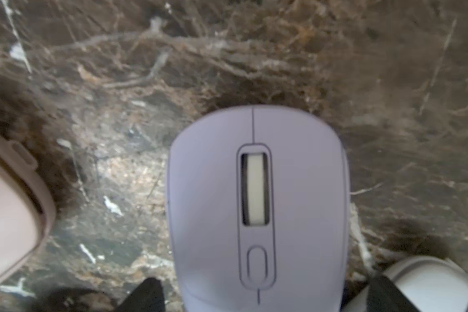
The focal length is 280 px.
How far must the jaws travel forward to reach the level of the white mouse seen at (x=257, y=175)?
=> Close to 0.6 centimeters.
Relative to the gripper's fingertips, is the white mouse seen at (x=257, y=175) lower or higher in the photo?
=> In the photo, the white mouse seen at (x=257, y=175) appears higher than the gripper's fingertips.
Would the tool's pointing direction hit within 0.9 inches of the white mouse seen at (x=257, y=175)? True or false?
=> False.
